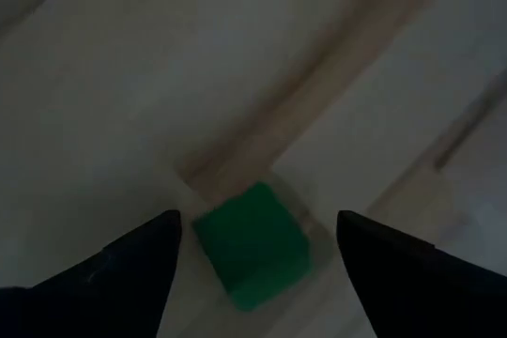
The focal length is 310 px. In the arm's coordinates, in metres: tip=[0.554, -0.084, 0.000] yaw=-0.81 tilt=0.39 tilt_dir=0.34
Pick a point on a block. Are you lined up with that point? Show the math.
Block: pixel (251, 246)
Going straight down, the gripper lands at: (260, 222)
Gap right in the picture ≈ -0.004 m
Gap up in the picture ≈ -0.007 m
Picture right, in the arm's axes = (cos(yaw), sin(yaw)) = (cos(-0.81), sin(-0.81)) = (0.689, -0.724)
Picture up, in the arm's axes = (-sin(yaw), cos(yaw)) = (0.724, 0.689)
Move = gap right · picture right + gap up · picture up = -0.004 · (0.689, -0.724) + (-0.007) · (0.724, 0.689) = (-0.008, -0.002) m
Goal = tip + move = (0.554, -0.084) + (-0.008, -0.002) = (0.546, -0.086) m
Distance to move = √((-0.008)² + (-0.002)²) = 0.008 m
Lined up (within 0.02 m)? 0.008 < 0.02, so yes
